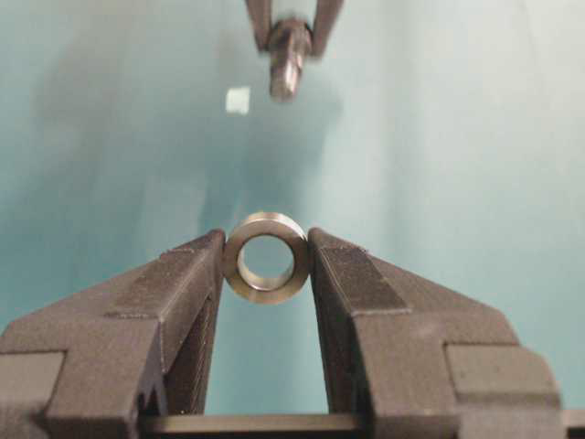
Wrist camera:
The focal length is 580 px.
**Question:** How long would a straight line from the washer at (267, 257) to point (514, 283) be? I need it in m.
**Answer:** Around 0.103m.

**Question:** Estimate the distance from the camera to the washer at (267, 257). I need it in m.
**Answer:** It's about 0.230m away.

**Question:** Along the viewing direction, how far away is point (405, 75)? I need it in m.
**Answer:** The camera is 0.288m from point (405, 75).

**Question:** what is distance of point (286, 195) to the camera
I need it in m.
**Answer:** That's 0.244m.

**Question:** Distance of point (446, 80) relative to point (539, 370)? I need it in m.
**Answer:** It comes to 0.242m.

